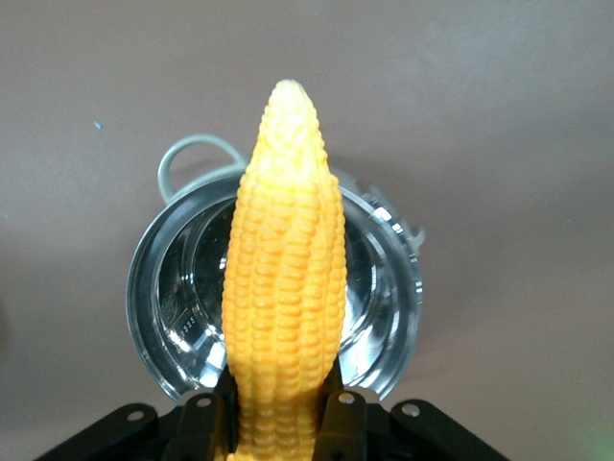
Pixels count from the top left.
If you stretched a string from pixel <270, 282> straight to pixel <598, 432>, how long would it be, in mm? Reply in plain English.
distance from pixel <270, 282> to pixel <598, 432> is roughly 552 mm
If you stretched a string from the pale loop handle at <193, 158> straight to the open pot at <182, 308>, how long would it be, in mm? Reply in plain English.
distance from the pale loop handle at <193, 158> to the open pot at <182, 308> is roughly 160 mm
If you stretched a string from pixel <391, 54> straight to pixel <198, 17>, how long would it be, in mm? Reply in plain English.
distance from pixel <391, 54> to pixel <198, 17> is roughly 197 mm
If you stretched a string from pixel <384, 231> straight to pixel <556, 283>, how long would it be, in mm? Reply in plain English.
distance from pixel <384, 231> to pixel <556, 283> is roughly 270 mm
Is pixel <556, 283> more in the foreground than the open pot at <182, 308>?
Nope.
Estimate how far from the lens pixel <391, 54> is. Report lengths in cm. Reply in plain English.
Measured from the camera, pixel <391, 54> is 36.7 cm away.
